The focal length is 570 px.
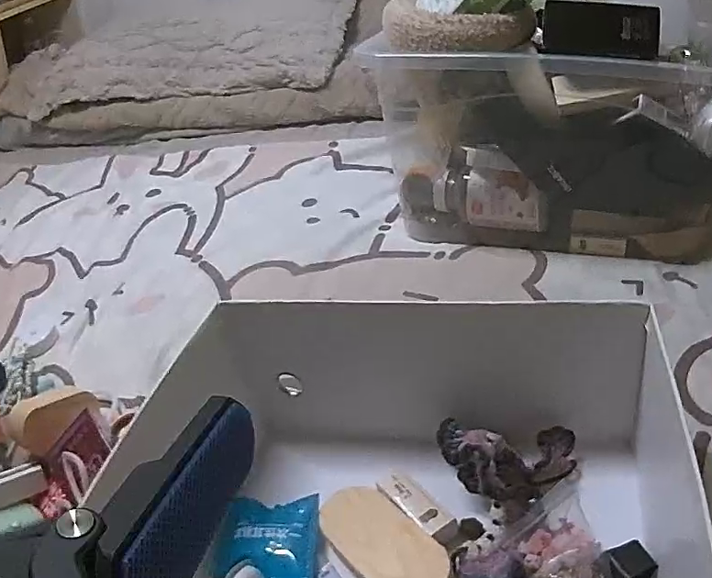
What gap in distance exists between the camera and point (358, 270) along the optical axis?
57.3 centimetres

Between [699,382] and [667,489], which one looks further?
[699,382]

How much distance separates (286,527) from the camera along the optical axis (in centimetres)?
32.4

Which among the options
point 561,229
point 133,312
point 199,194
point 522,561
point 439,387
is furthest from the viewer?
point 199,194

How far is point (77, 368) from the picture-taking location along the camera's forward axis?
508mm

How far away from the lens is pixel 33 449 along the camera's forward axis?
14.96 inches

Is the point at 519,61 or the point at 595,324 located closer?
the point at 595,324

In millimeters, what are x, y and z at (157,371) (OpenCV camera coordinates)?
(-182, 75, 489)

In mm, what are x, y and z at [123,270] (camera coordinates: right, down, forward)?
(-283, -17, 643)

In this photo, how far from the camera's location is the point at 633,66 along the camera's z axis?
0.39 meters

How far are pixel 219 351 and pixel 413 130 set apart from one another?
1.012ft

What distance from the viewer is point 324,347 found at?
352 mm

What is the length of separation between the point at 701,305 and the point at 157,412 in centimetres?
42.6

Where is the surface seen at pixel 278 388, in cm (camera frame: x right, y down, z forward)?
(-5.5, 6.8, 38.5)

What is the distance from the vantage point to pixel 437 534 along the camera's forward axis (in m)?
0.30

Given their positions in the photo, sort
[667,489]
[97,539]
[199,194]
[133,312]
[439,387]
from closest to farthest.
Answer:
[97,539]
[667,489]
[439,387]
[133,312]
[199,194]

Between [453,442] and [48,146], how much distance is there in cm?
108.1

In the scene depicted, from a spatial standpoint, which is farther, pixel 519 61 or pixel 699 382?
pixel 519 61

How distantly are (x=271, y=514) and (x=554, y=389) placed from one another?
19.4cm

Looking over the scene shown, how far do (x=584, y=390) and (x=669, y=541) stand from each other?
4.51 inches

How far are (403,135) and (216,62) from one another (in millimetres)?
585

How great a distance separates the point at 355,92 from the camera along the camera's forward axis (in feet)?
3.00

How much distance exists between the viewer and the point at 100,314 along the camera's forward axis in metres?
0.58
